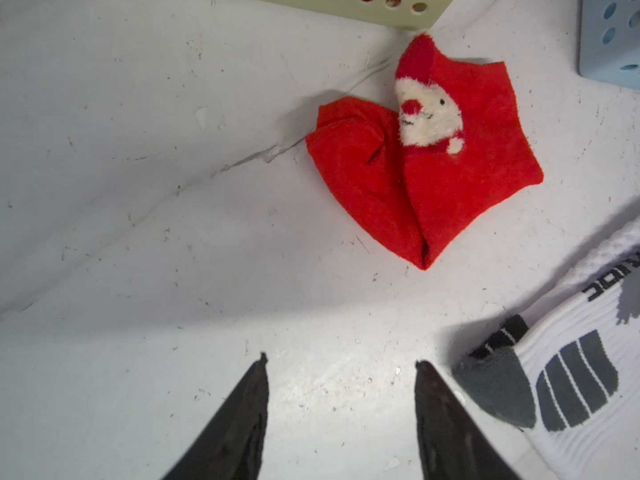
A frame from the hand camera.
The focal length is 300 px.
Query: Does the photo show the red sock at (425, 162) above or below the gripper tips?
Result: above
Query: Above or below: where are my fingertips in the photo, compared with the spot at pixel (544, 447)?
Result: above
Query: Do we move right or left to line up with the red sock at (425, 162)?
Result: right
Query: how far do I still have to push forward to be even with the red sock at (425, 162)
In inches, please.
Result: 3.5 inches
